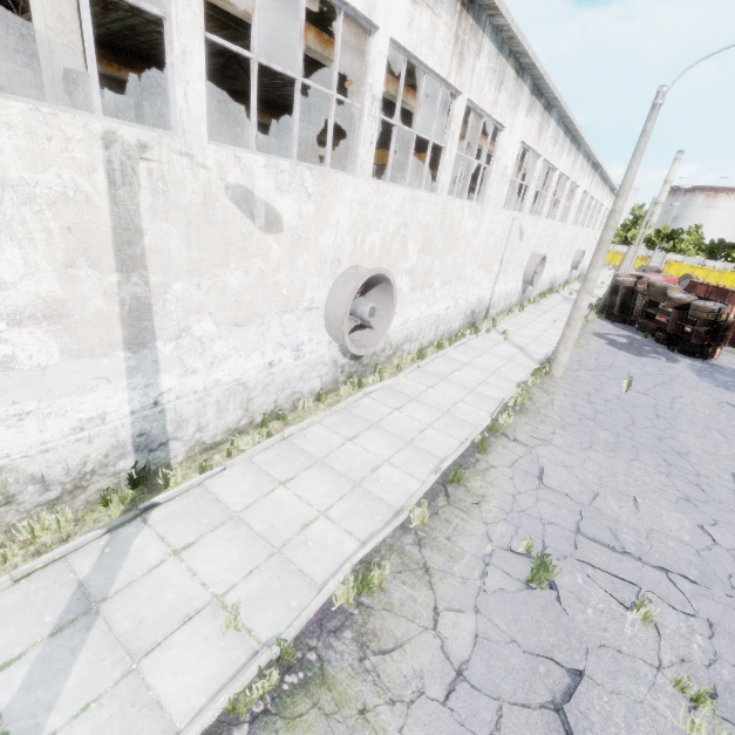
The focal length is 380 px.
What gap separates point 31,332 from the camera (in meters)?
4.56

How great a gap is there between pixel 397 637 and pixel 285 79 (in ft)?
79.5

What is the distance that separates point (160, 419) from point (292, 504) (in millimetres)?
2682

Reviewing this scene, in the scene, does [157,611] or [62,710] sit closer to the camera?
[62,710]

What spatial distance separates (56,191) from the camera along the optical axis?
14.1 feet

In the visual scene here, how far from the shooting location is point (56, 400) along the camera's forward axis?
198 inches

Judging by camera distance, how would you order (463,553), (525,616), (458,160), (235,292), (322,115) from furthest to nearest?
(322,115)
(458,160)
(235,292)
(463,553)
(525,616)

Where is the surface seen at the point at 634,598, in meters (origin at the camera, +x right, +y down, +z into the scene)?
(4.10, 3.54, 5.75)

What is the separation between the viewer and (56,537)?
17.7 feet

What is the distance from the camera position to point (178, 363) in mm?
6292

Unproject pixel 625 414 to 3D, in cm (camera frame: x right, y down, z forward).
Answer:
(813, 147, 1180)

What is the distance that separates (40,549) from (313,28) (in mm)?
12062

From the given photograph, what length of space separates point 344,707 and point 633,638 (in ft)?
13.5

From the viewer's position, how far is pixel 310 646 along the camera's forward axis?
4560 millimetres

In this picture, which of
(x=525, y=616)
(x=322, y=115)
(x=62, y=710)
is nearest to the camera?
(x=62, y=710)

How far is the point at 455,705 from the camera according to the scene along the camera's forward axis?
4226 millimetres

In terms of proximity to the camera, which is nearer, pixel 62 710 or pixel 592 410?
pixel 62 710

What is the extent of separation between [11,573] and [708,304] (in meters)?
25.8

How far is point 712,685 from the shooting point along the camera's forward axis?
4.73 metres

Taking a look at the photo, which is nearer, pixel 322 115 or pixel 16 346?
pixel 16 346

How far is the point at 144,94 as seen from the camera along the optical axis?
64.4 feet

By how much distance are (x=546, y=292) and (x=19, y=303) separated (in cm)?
3304

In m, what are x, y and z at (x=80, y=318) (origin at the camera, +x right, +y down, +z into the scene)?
(-3.75, -0.65, 4.92)
